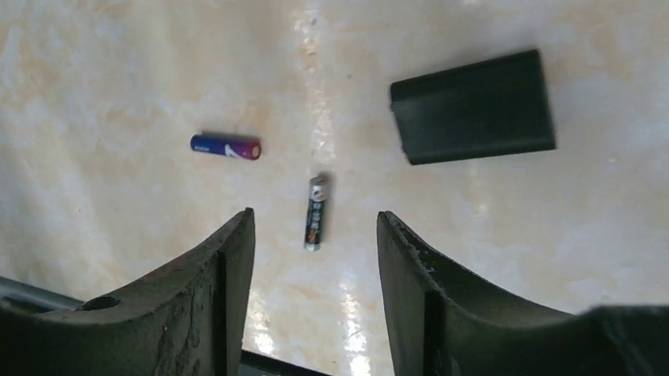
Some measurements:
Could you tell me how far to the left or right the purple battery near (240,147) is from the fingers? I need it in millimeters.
left 43 millimeters

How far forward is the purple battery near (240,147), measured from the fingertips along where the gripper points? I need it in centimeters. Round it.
8 centimeters

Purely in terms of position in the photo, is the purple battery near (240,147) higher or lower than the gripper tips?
higher

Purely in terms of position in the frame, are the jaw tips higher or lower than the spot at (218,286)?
higher

